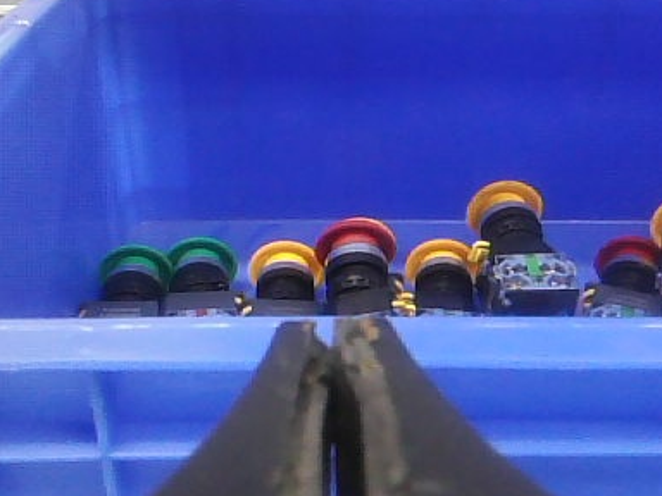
Operator: What distance is the red button at (355, 254) from the camera at? I need it in inches.
Robot: 16.3in
Operator: For pixel (457, 403) and pixel (202, 257), which is farther from the camera?
Robot: pixel (202, 257)
Operator: Estimate how far from the lens pixel (24, 76) is. I need it in inches.
Robot: 13.1in
